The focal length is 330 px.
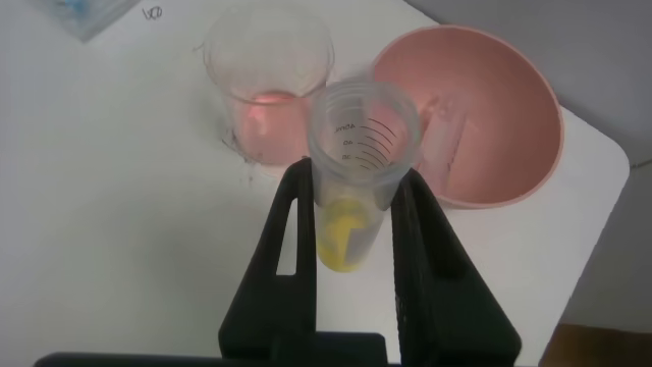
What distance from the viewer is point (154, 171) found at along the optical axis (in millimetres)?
280

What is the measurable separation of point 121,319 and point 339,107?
23.9 centimetres

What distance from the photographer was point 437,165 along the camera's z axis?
286 millimetres

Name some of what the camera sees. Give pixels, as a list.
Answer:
- tube (350, 174)

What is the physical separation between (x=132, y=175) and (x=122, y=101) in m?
0.07

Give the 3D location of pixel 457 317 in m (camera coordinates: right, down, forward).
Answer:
(0.029, 0.028, 0.071)

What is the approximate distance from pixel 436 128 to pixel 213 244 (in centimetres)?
21.8

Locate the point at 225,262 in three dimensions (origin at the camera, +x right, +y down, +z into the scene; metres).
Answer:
(-0.078, 0.060, 0.262)

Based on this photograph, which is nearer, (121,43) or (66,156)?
(66,156)

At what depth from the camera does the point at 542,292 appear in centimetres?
27.8

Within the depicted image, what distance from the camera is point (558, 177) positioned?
1.032ft

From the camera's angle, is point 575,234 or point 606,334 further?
point 606,334

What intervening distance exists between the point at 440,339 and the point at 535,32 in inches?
13.49

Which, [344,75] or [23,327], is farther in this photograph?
[344,75]

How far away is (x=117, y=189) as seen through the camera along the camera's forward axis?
27.2 cm

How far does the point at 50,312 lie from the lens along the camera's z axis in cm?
23.9

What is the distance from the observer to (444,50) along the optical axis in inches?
10.90

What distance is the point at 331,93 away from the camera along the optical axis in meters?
0.10
